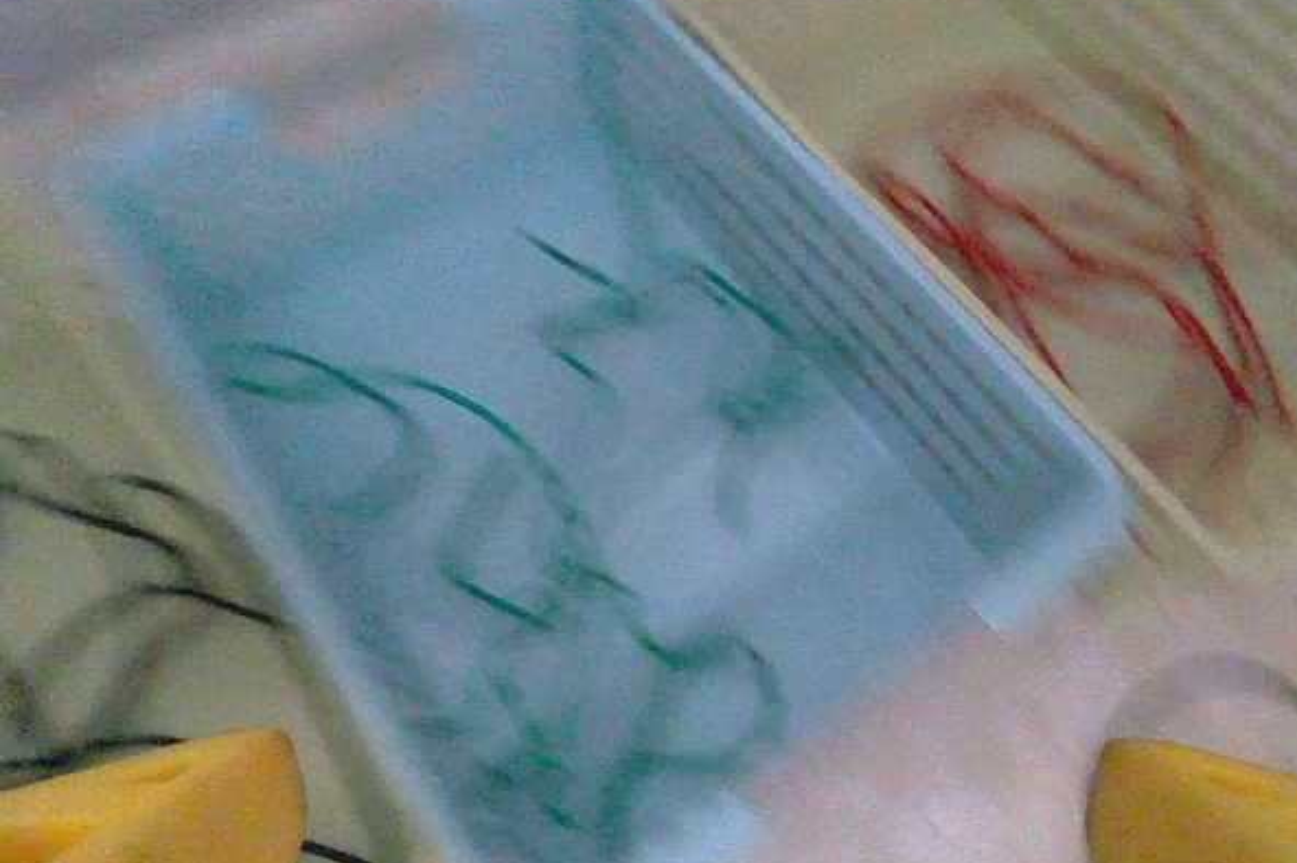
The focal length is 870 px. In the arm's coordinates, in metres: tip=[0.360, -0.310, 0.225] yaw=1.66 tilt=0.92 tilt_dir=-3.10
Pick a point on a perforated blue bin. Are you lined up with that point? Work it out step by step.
Perforated blue bin: at (616, 447)
Where the gripper would land if lowered vertically: (660, 842)
Gap right in the picture ≈ -0.017 m
Gap up in the picture ≈ 0.143 m
Picture right, in the arm's axes = (cos(yaw), sin(yaw)) = (cos(1.66), sin(1.66)) = (-0.089, 0.996)
Picture up, in the arm's axes = (-sin(yaw), cos(yaw)) = (-0.996, -0.089)
Move = gap right × picture right + gap up × picture up = -0.017 × (-0.089, 0.996) + 0.143 × (-0.996, -0.089) = (-0.141, -0.030) m
Target = tip + move = (0.360, -0.310) + (-0.141, -0.030) = (0.219, -0.340) m
Length of the move = √((-0.141)² + (-0.030)²) = 0.144 m
Lined up (within 0.02 m)? 0.144 ≥ 0.02, so no
